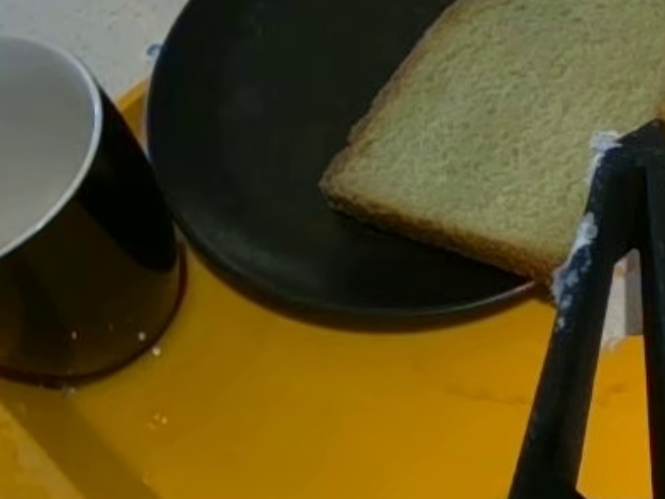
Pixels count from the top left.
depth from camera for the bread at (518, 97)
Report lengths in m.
Roughly 0.379 meters.
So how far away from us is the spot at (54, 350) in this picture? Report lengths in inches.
Approximately 14.6 inches.
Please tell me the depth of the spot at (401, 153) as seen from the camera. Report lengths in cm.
It's 38.1 centimeters away.
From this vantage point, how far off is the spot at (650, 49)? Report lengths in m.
0.373 meters or so.
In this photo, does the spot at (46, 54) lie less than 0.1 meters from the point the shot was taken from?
No
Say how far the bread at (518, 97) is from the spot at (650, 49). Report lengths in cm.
Around 5.0 centimeters, point to point.
